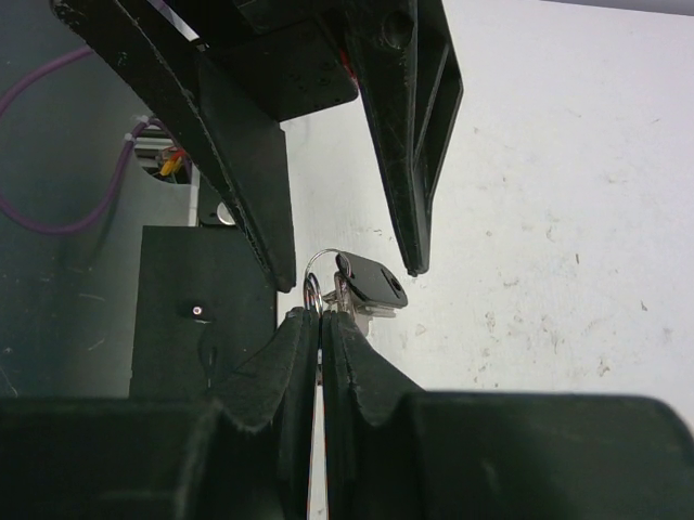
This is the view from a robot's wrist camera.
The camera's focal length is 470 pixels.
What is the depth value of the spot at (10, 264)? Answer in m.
0.430 m

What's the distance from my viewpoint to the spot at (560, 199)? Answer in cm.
57.7 cm

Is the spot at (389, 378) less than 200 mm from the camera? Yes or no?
yes

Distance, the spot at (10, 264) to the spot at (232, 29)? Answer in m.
0.396 m

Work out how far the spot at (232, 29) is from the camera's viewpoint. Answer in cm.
16.2 cm

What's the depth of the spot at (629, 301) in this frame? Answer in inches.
21.7 in

